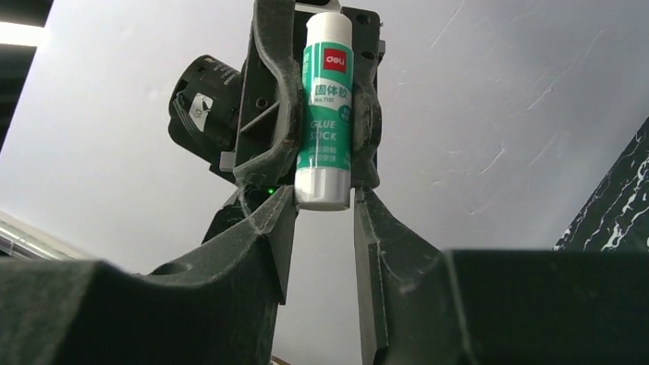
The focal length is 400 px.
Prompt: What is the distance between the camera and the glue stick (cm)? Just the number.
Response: 13.5

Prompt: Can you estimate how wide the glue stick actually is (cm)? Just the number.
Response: 1.6

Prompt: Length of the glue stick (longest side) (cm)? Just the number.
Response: 7.4

